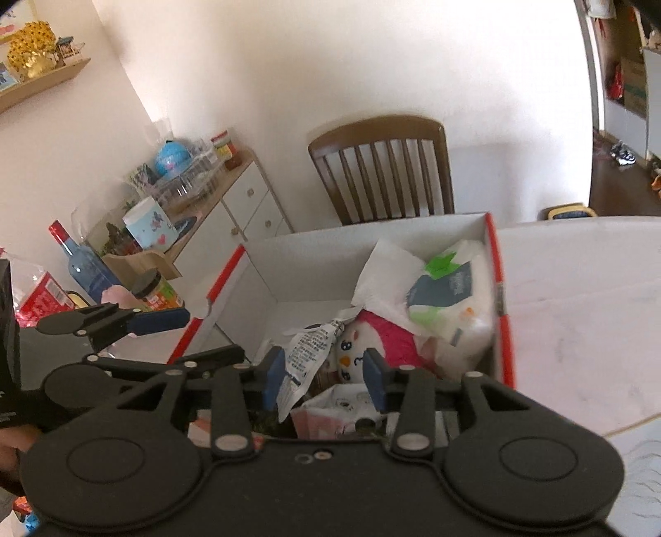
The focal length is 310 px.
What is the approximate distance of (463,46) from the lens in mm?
651

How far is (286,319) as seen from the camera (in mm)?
390

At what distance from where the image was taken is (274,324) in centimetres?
39.1

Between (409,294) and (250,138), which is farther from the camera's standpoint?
(250,138)

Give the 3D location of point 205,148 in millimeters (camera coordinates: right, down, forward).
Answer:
(-447, -505, 1016)

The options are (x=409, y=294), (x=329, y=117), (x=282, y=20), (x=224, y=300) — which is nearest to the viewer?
(x=409, y=294)

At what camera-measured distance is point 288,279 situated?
37.4 centimetres

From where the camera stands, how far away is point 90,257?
0.526 meters

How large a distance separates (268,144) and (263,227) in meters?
0.304

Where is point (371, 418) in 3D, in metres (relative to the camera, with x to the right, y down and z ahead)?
(0.034, 0.098, 0.207)

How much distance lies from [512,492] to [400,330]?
0.620 ft

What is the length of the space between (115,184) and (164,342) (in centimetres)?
63.1

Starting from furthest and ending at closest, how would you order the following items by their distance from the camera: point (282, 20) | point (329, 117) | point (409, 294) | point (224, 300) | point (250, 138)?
point (250, 138)
point (329, 117)
point (282, 20)
point (224, 300)
point (409, 294)

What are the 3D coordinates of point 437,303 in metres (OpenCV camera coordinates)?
(0.084, 0.015, 0.218)

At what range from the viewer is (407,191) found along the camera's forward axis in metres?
0.959

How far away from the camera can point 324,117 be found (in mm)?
915

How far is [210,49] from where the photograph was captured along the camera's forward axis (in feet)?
2.481

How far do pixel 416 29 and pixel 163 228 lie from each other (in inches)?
35.23

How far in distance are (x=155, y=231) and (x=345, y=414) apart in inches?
24.08

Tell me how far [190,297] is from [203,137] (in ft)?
2.560

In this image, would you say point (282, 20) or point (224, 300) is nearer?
point (224, 300)

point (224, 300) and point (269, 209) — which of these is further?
point (269, 209)

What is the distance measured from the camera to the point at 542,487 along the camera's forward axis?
0.035 meters
